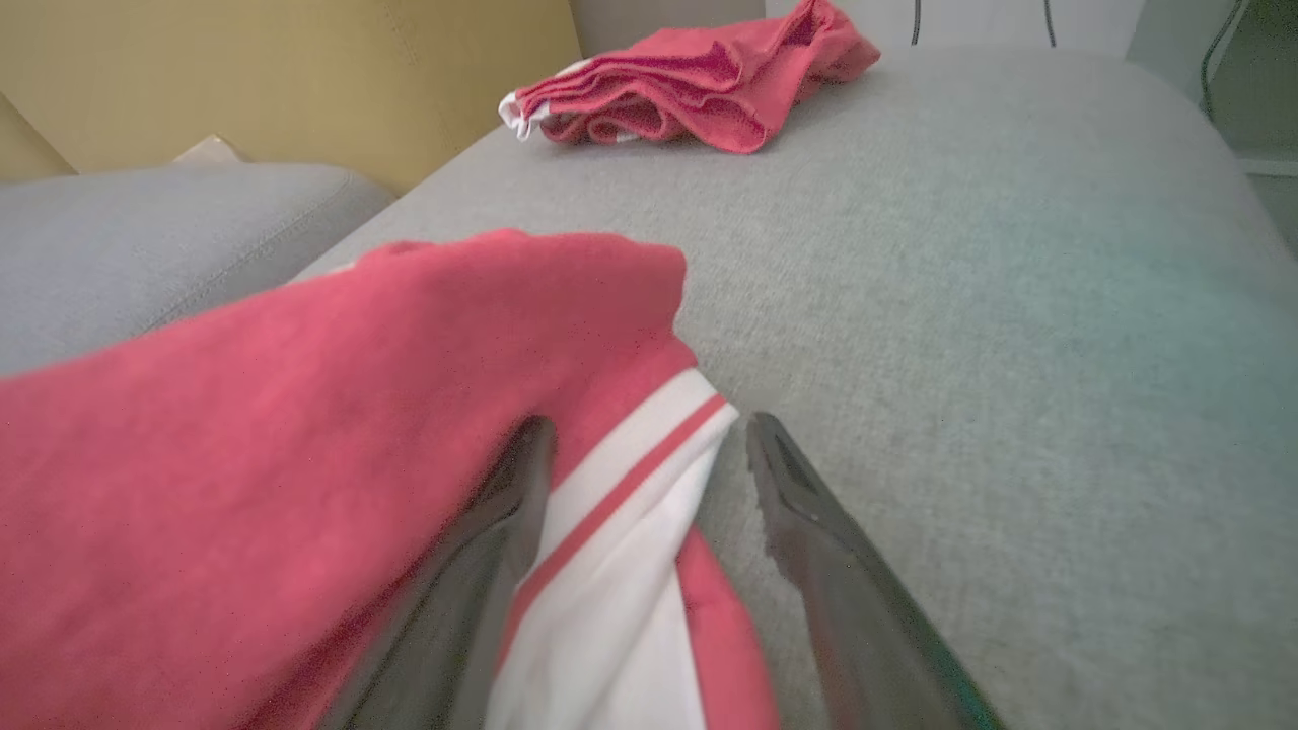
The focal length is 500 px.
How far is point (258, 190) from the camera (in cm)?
55.2
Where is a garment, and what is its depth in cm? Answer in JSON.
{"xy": [710, 82], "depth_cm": 22.5}
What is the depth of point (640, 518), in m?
0.103
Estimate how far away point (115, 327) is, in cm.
37.0
